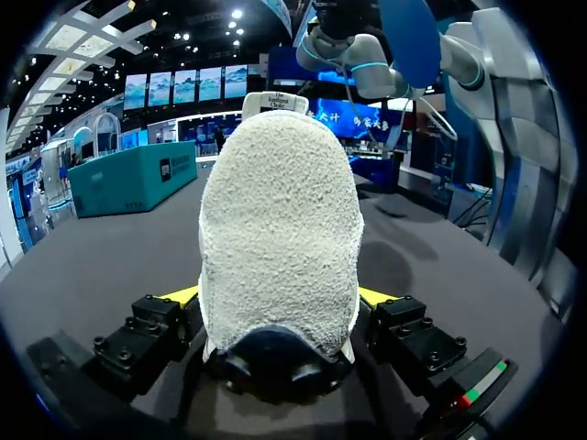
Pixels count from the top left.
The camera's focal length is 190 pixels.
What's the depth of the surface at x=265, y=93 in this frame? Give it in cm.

16.9 centimetres

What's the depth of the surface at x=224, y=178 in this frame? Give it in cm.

6.1 centimetres

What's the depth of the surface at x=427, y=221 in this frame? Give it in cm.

29.5 centimetres

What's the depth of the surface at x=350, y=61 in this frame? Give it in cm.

31.7 centimetres

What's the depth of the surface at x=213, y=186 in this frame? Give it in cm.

6.2 centimetres

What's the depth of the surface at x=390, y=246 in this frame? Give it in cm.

22.4 centimetres

